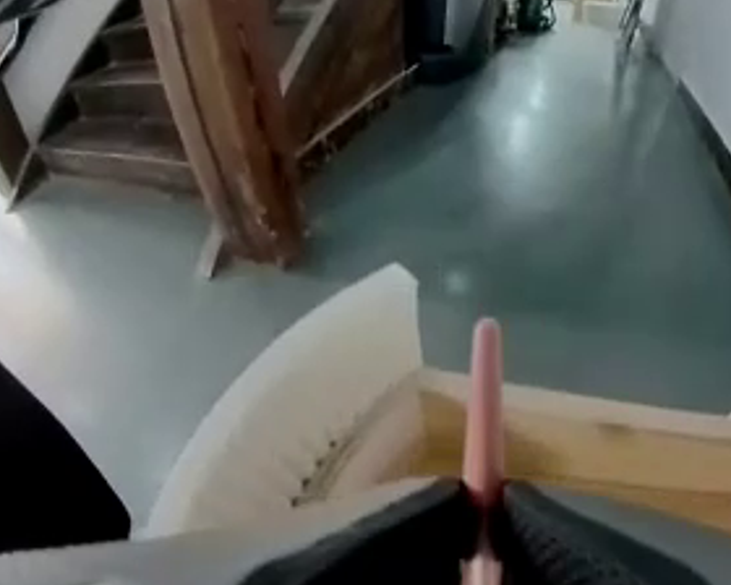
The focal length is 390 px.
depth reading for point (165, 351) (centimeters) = 92
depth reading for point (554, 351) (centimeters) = 77
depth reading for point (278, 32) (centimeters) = 116
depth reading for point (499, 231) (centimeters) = 104
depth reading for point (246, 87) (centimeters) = 73
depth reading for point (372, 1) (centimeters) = 125
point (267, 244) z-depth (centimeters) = 99
